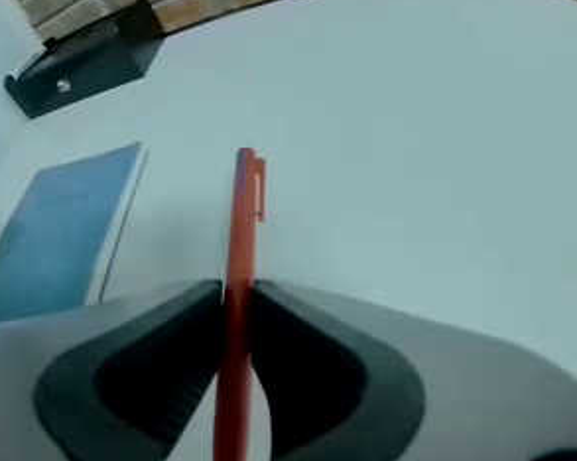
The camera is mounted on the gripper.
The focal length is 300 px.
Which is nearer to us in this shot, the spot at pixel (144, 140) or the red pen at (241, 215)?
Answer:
the red pen at (241, 215)
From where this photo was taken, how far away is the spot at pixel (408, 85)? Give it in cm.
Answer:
It's roughly 20.9 centimeters from the lens.
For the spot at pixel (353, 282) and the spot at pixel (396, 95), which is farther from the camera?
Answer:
The spot at pixel (396, 95) is further away.
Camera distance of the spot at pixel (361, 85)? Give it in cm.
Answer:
I'd say 22.1 centimeters.
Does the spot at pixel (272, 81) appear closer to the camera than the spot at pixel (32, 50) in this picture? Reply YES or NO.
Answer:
YES
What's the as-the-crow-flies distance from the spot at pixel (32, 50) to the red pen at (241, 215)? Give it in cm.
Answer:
Just about 56.5 centimeters.
